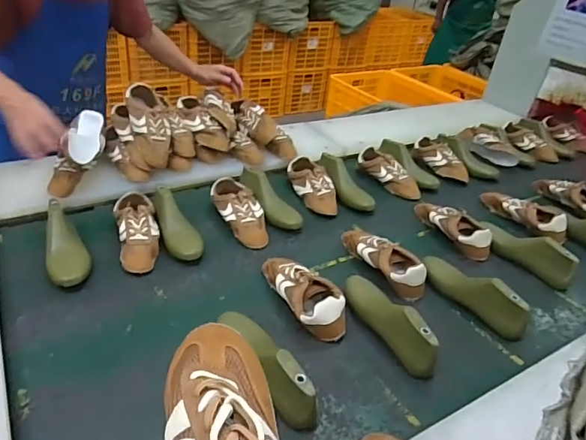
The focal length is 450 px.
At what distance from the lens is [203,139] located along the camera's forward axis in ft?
4.206

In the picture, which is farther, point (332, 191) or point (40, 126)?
point (332, 191)

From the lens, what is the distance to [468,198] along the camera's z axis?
1.367 meters

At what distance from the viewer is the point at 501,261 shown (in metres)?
1.105

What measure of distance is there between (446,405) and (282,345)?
296 millimetres

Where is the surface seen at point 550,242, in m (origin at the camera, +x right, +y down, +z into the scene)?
(0.594, 0.053, 1.062)

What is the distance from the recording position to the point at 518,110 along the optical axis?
6.555 ft

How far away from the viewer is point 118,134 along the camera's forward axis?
1.204m

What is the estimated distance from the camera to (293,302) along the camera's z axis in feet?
2.840

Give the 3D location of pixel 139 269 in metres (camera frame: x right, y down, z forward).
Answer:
(-0.323, 0.105, 0.944)

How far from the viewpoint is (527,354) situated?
88.6 centimetres

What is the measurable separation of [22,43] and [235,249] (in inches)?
30.40

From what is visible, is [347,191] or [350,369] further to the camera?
[347,191]

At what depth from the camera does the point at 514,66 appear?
6.474ft

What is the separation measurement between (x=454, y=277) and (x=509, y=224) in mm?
413

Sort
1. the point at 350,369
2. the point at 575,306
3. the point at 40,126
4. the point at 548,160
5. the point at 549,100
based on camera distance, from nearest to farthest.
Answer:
the point at 350,369, the point at 40,126, the point at 575,306, the point at 548,160, the point at 549,100

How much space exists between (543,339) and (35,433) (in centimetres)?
91.6

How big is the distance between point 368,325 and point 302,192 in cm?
51.2

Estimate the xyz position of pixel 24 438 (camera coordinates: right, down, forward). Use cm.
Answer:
(-38.8, 31.5, 64.5)

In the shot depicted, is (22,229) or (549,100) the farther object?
(549,100)

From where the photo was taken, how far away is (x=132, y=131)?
118.7cm

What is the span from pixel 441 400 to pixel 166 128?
91.4cm

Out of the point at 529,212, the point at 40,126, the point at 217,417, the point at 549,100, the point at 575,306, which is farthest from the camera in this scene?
the point at 549,100
